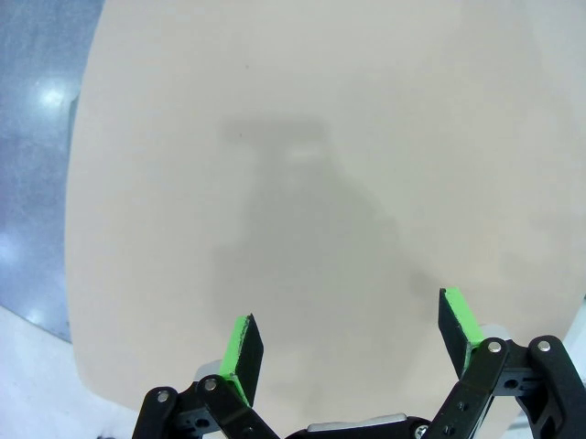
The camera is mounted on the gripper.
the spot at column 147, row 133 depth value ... 0.26 metres.
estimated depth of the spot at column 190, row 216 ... 0.28 metres.
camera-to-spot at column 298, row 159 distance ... 0.27 metres.
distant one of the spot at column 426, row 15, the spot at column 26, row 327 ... The spot at column 26, row 327.
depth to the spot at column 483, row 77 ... 0.24 metres.
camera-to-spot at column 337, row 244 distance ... 0.28 metres.
